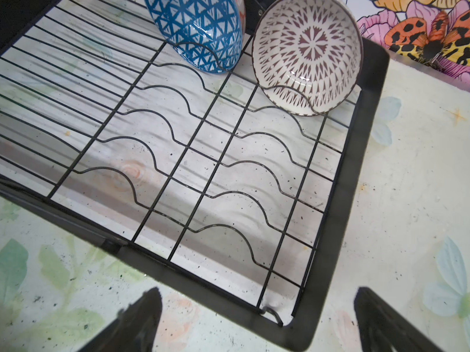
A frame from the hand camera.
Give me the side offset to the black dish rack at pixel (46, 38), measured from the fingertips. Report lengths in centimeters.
About 25.6 cm to the left, I think.
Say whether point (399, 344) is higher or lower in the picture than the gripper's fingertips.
Point (399, 344) is lower in the picture.
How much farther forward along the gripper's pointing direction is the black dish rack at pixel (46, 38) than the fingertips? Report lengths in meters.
About 0.234 m.
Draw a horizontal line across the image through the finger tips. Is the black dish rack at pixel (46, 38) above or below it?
The black dish rack at pixel (46, 38) appears above the finger tips in the image.
